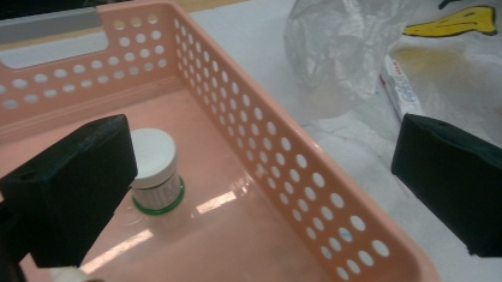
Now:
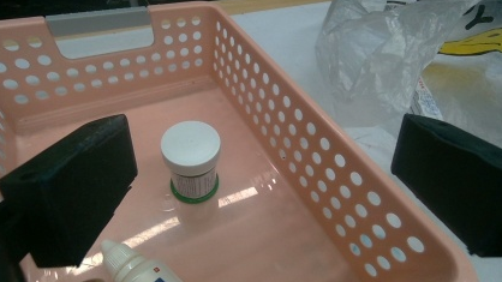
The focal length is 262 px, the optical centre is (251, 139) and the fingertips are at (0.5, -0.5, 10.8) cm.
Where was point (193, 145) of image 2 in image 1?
[147, 154]
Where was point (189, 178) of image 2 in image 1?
[146, 190]
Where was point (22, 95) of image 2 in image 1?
out of view
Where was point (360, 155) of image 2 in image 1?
[320, 154]
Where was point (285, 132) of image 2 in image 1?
[249, 132]
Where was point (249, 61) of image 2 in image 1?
[208, 59]
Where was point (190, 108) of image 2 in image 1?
[157, 112]
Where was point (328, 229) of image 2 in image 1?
[300, 232]
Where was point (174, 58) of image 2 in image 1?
[134, 60]
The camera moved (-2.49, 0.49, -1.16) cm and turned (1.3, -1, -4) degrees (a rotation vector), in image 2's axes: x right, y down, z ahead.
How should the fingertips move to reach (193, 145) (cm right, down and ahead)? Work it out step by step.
Same point in image 1: (147, 154)
Lens distortion: small
Corrected for the turn = (147, 154) rotated by (-1.3, 1, 4) degrees = (151, 153)
Parallax in x = 151 - 193 = -42 px
Pixels from centre = 151 - 251 = -100 px
Depth = (focal length × move right - pixels from centre × move ahead) / parallax = (262 × (-2.49) - (-100) × (-1.16)) / (-42) = (-652.38 - 116) / (-42) = -768.38 / (-42) = 18.3 cm
Right of the camera = (x - centre x) × depth / focal length = (193 - 251) × 18.3 / 262 = -4.1 cm
Down from the camera = (y - centre y) × depth / focal length = (145 - 139) × 18.3 / 262 = 0.4 cm
Offset = (right, down, depth) - fingertips = (-4.1, 0.4, 18.3) - (0.5, -0.5, 10.8) = (-4.6, 0.9, 7.5) cm
Between the fingers? no
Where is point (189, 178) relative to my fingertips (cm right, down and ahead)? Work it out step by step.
Same point in image 1: (146, 190)
Lens distortion: small
Corrected for the turn = (146, 190) rotated by (-1.3, 1, 4) degrees = (147, 189)
Parallax in x = 147 - 189 = -42 px
Pixels from centre = 147 - 251 = -104 px
Depth = (focal length × move right - pixels from centre × move ahead) / parallax = (262 × (-2.49) - (-104) × (-1.16)) / (-42) = (-652.38 - 120.64) / (-42) = -773.02 / (-42) = 18.4 cm
Right of the camera = (x - centre x) × depth / focal length = (189 - 251) × 18.4 / 262 = -4.4 cm
Down from the camera = (y - centre y) × depth / focal length = (178 - 139) × 18.4 / 262 = 2.7 cm
Offset = (right, down, depth) - fingertips = (-4.4, 2.7, 18.4) - (0.5, -0.5, 10.8) = (-4.9, 3.2, 7.6) cm
Between the fingers? no
